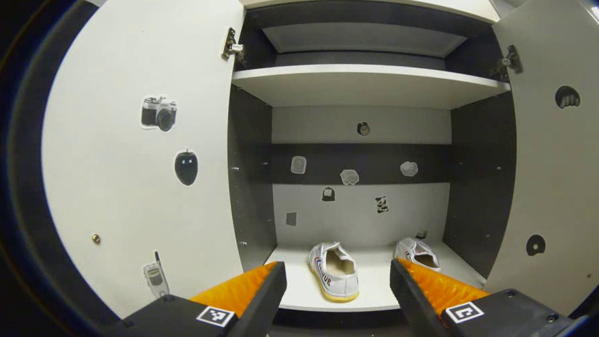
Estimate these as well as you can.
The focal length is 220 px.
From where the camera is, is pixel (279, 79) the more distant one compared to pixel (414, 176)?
no
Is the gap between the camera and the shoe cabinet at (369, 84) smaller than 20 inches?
yes
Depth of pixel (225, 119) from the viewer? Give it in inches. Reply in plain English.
Looking through the camera, pixel (225, 119) is about 11.7 inches away.
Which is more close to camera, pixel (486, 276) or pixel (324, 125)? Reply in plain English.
Looking at pixel (486, 276) and pixel (324, 125), what sits nearer the lens is pixel (486, 276).
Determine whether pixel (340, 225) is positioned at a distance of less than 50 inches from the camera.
yes
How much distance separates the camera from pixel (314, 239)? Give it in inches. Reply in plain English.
The estimated depth of pixel (314, 239) from the camera is 23.3 inches.
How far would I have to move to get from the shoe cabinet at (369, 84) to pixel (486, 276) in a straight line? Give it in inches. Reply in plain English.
The direct distance between the shoe cabinet at (369, 84) and pixel (486, 276) works out to 19.9 inches.
